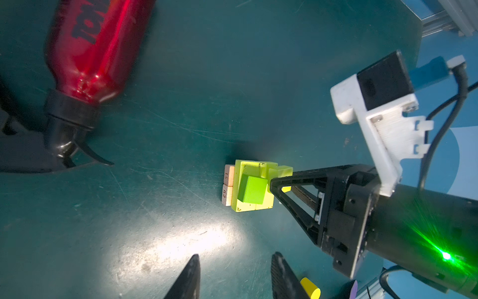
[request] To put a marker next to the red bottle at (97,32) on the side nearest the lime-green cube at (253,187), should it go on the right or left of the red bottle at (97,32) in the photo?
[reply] right
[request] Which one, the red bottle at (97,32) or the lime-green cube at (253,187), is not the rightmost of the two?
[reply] the red bottle
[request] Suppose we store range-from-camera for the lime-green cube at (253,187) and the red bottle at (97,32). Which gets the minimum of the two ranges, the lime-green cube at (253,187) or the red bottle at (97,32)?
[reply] the red bottle
